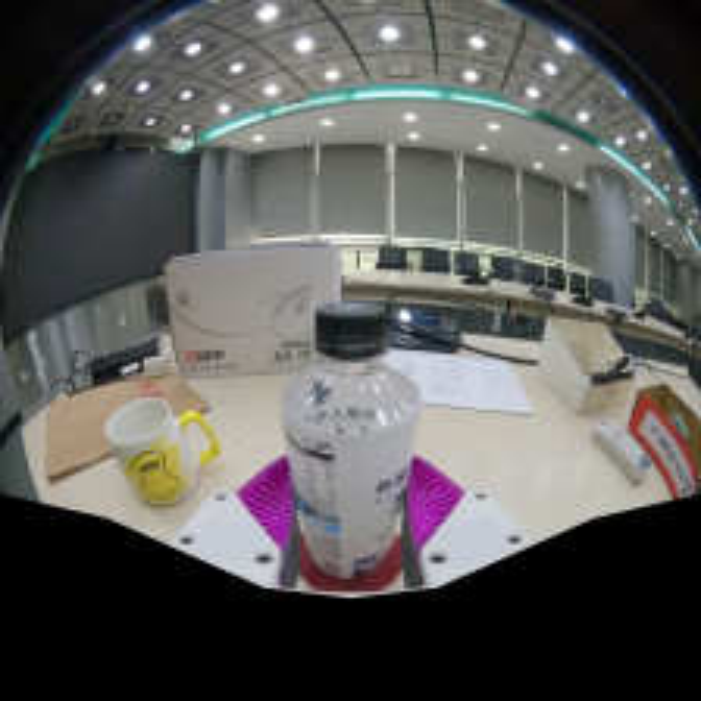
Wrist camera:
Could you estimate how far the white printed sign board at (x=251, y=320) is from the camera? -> roughly 43.8cm
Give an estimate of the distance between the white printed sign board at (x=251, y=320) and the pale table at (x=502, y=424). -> roughly 42.5cm
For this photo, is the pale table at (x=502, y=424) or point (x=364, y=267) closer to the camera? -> the pale table at (x=502, y=424)
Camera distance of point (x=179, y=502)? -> roughly 20.2cm
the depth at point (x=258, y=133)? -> roughly 312.9cm
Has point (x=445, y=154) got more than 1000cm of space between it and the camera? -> no
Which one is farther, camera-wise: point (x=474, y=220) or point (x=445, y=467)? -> point (x=474, y=220)
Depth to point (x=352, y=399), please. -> roughly 10.0cm
